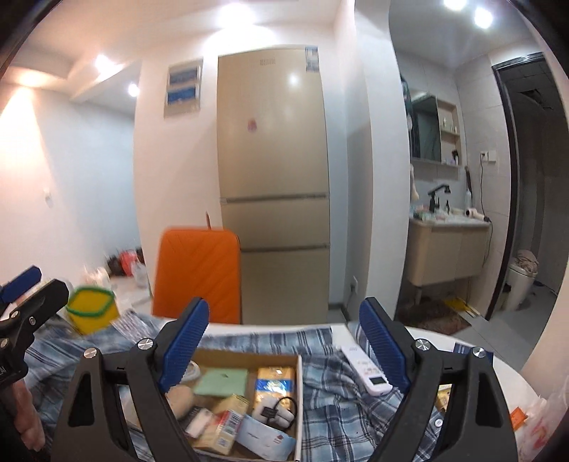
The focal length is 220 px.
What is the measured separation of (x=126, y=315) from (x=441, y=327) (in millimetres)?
1894

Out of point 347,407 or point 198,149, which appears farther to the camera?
point 198,149

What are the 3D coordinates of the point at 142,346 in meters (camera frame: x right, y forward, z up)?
(-0.056, 0.065, -0.042)

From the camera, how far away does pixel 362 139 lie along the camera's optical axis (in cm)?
112.8

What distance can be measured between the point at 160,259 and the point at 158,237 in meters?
1.08

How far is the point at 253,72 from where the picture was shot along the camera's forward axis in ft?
2.73

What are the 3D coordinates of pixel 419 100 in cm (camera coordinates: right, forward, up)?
(108.6, 123.2, 111.9)

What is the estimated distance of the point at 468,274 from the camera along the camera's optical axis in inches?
46.95

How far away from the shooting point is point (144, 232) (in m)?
1.57

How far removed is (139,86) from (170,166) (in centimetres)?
91.2

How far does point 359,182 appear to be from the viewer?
4.154ft

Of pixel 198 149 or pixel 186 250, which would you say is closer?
pixel 186 250

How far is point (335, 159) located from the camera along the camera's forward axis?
144.9 centimetres

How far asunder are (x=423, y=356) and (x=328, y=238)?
1.00m

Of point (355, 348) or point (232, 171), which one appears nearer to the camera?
point (355, 348)

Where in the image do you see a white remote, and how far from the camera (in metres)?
(366,366), 0.289 metres

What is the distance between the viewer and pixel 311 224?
1029mm

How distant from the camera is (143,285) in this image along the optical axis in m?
2.07
